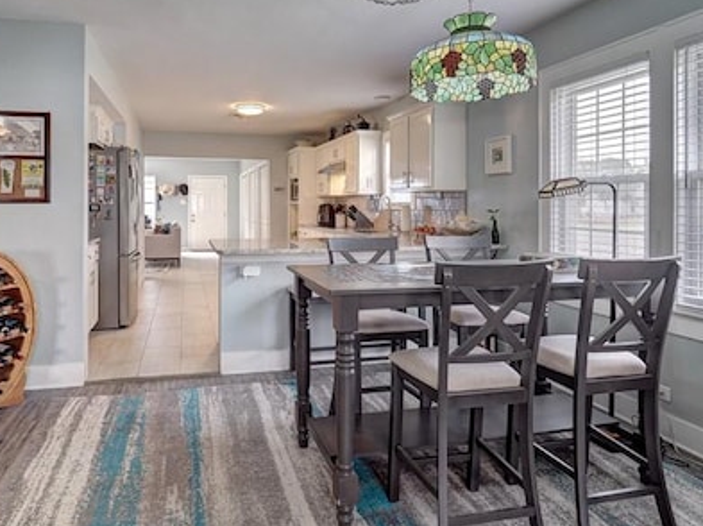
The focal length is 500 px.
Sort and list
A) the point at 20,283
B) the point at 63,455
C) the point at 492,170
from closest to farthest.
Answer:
1. the point at 63,455
2. the point at 20,283
3. the point at 492,170

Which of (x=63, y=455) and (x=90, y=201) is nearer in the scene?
(x=63, y=455)

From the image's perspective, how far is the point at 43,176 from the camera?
3.08m

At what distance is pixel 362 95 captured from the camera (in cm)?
550

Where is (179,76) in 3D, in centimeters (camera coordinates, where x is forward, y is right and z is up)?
(445, -164, 177)

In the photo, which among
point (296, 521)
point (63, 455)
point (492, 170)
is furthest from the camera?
point (492, 170)

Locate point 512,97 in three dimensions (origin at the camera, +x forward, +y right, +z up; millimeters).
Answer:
(3907, 1192, 1273)

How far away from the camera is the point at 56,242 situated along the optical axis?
10.4 ft

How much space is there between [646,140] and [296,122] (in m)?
5.03

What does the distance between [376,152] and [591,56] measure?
9.87 ft

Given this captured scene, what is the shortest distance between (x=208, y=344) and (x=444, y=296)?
10.4 ft

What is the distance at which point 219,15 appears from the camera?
119 inches

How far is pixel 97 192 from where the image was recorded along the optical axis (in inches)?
172

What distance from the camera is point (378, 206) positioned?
626 cm

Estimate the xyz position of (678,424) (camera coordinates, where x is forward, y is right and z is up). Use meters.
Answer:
(2.84, 1.60, -0.78)

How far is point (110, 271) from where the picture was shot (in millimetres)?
4695

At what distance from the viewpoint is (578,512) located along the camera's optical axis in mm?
2025

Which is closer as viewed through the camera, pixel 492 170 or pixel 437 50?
pixel 437 50

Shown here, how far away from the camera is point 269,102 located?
567cm

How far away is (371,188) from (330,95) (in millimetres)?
1182

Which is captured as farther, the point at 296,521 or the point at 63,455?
the point at 63,455

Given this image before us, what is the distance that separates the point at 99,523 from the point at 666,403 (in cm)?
275

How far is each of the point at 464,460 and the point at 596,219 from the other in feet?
5.77
